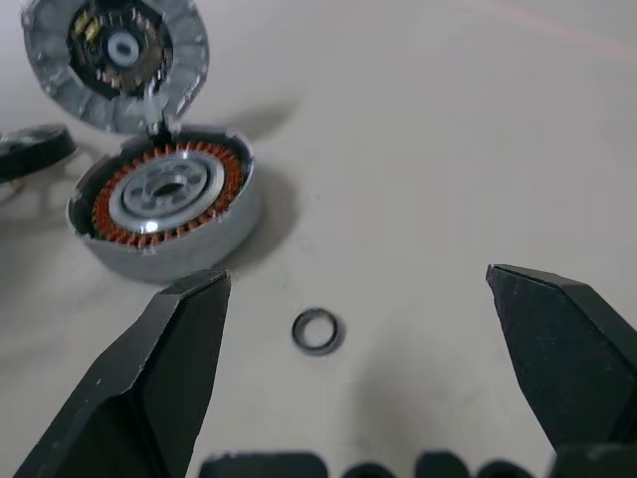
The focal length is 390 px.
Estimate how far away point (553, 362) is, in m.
0.08
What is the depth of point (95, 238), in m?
0.19
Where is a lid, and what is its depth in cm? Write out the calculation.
Location: (103, 55)
Edges: (32, 66), (208, 66)
Size in pixels = 208 - 32 = 176 px
True size: about 9.0 cm
Depth = focal length * true size / size in pixels = 390 * 9.0 / 176 = 19.9 cm
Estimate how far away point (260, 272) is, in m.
0.19
